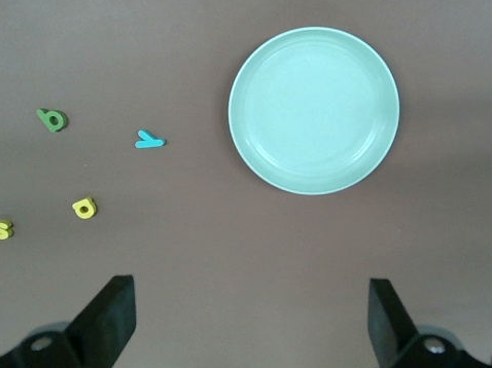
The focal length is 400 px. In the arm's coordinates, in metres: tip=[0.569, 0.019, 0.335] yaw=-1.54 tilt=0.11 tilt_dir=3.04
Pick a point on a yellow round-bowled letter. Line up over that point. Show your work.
Yellow round-bowled letter: at (84, 208)
Where the gripper would land: (273, 130)
Gap right in the picture ≈ -0.250 m
Gap up in the picture ≈ -0.103 m
Picture right, in the arm's axes = (cos(yaw), sin(yaw)) = (cos(-1.54), sin(-1.54)) = (0.031, -1.000)
Picture up, in the arm's axes = (-sin(yaw), cos(yaw)) = (1.000, 0.031)
Move = gap right * picture right + gap up * picture up = -0.250 * (0.031, -1.000) + (-0.103) * (1.000, 0.031) = (-0.111, 0.247) m
Target = tip + move = (0.569, 0.019) + (-0.111, 0.247) = (0.458, 0.266) m
Distance to move = sqrt((-0.111)^2 + 0.247^2) = 0.271 m
Lined up before the move (within 0.02 m)? 0.271 >= 0.02, so no
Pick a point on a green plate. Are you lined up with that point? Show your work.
Green plate: at (315, 110)
Where the gripper would land: (273, 130)
Gap right in the picture ≈ 0.052 m
Gap up in the picture ≈ 0.024 m
Picture right, in the arm's axes = (cos(yaw), sin(yaw)) = (cos(-1.54), sin(-1.54)) = (0.031, -1.000)
Picture up, in the arm's axes = (-sin(yaw), cos(yaw)) = (1.000, 0.031)
Move = gap right * picture right + gap up * picture up = 0.052 * (0.031, -1.000) + 0.024 * (1.000, 0.031) = (0.026, -0.051) m
Target = tip + move = (0.569, 0.019) + (0.026, -0.051) = (0.595, -0.032) m
Distance to move = sqrt(0.026^2 + (-0.051)^2) = 0.057 m
Lined up (within 0.02 m)? 0.057 >= 0.02, so no
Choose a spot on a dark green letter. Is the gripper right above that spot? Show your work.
Dark green letter: at (54, 119)
Where the gripper would land: (273, 130)
Gap right in the picture ≈ -0.273 m
Gap up in the picture ≈ 0.016 m
Picture right, in the arm's axes = (cos(yaw), sin(yaw)) = (cos(-1.54), sin(-1.54)) = (0.031, -1.000)
Picture up, in the arm's axes = (-sin(yaw), cos(yaw)) = (1.000, 0.031)
Move = gap right * picture right + gap up * picture up = -0.273 * (0.031, -1.000) + 0.016 * (1.000, 0.031) = (0.008, 0.273) m
Target = tip + move = (0.569, 0.019) + (0.008, 0.273) = (0.577, 0.292) m
Distance to move = sqrt(0.008^2 + 0.273^2) = 0.273 m
Lined up (within 0.02 m)? 0.273 >= 0.02, so no
